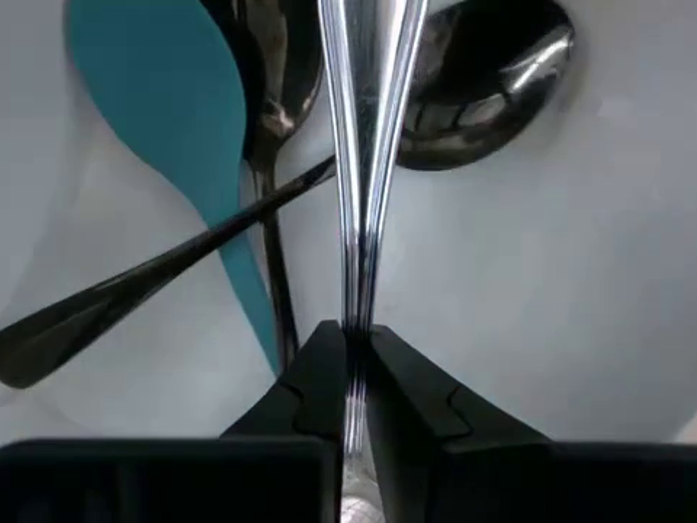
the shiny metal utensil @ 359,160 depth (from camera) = 0.087 meters
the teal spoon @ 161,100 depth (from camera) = 0.111 meters
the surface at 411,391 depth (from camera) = 0.072 meters
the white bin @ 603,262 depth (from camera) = 0.160 meters
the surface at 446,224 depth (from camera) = 0.151 meters
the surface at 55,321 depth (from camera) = 0.118 meters
